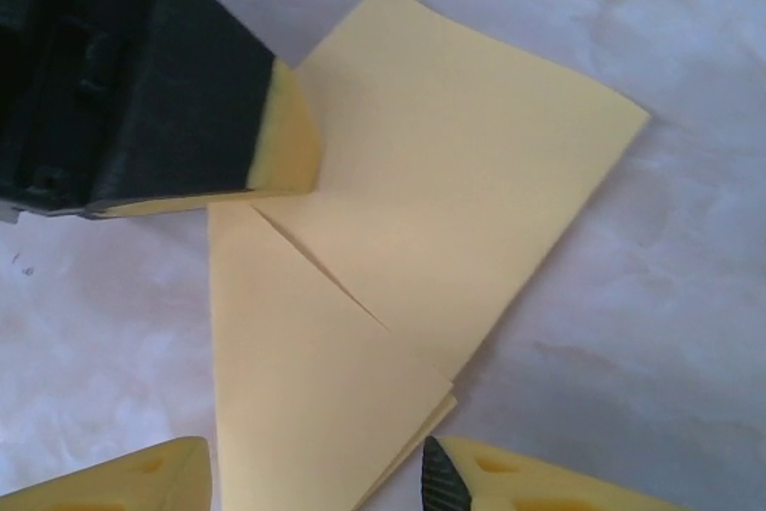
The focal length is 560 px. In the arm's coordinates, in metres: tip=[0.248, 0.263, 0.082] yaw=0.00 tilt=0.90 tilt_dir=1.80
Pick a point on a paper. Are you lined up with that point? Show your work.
Paper: at (469, 146)
Spot straight below the gripper: (386, 480)
Gap right in the image ≈ 0.033 m
Gap up in the image ≈ 0.097 m
Image right, in the arm's axes = (cos(yaw), sin(yaw)) = (cos(0.00), sin(0.00)) = (1.000, 0.000)
Image up, in the arm's axes = (-sin(yaw), cos(yaw)) = (0.000, 1.000)
Move = gap right * image right + gap up * image up = 0.033 * (1.000, 0.000) + 0.097 * (0.000, 1.000) = (0.033, 0.097) m
Target = tip + move = (0.248, 0.263) + (0.033, 0.097) = (0.281, 0.360) m
Distance to move = sqrt(0.033^2 + 0.097^2) = 0.102 m
Lined up (within 0.02 m)? 0.102 >= 0.02, so no
